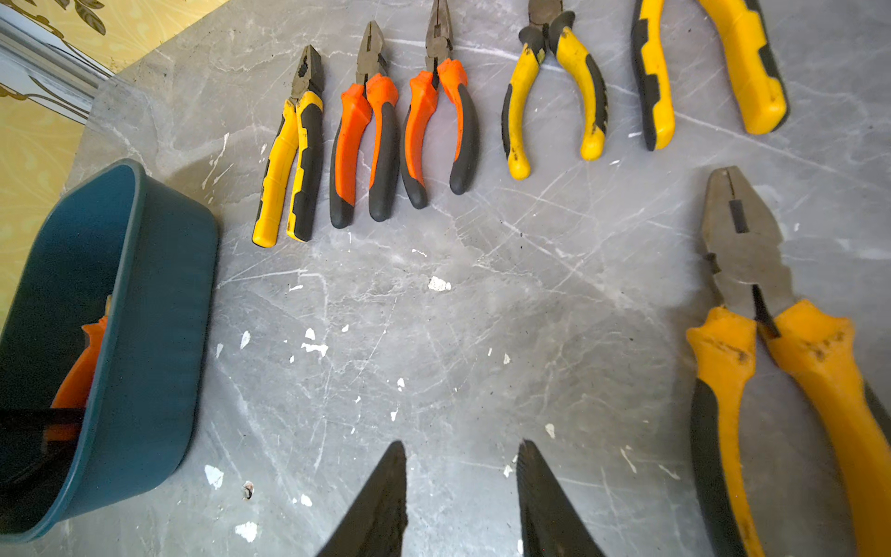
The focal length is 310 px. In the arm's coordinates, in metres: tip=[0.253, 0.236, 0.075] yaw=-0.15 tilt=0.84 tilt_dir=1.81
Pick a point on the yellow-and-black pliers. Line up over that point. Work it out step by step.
Yellow-and-black pliers: pixel (298, 138)
Going straight down, the gripper lands at: (510, 429)
Error right in the picture ≈ -0.175 m
Error up in the picture ≈ 0.208 m
Picture right, in the arm's axes = (cos(yaw), sin(yaw)) = (cos(-0.15), sin(-0.15)) = (0.989, -0.149)
Picture up, in the arm's axes = (-sin(yaw), cos(yaw)) = (0.149, 0.989)
Move = error right · picture right + error up · picture up = -0.175 · (0.989, -0.149) + 0.208 · (0.149, 0.989) = (-0.142, 0.232) m
Target = tip + move = (0.253, 0.236) + (-0.142, 0.232) = (0.111, 0.468) m
Distance to move = √((-0.142)² + 0.232²) = 0.272 m
Lined up already (within 0.02 m)? 0.272 ≥ 0.02, so no
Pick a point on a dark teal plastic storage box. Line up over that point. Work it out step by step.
Dark teal plastic storage box: pixel (162, 265)
Going straight down, the gripper lands at: (510, 429)
Error right in the picture ≈ -0.237 m
Error up in the picture ≈ 0.093 m
Picture right, in the arm's axes = (cos(yaw), sin(yaw)) = (cos(-0.15), sin(-0.15)) = (0.989, -0.149)
Picture up, in the arm's axes = (-sin(yaw), cos(yaw)) = (0.149, 0.989)
Move = error right · picture right + error up · picture up = -0.237 · (0.989, -0.149) + 0.093 · (0.149, 0.989) = (-0.221, 0.127) m
Target = tip + move = (0.253, 0.236) + (-0.221, 0.127) = (0.032, 0.363) m
Distance to move = √((-0.221)² + 0.127²) = 0.255 m
Lined up already (within 0.02 m)? 0.255 ≥ 0.02, so no
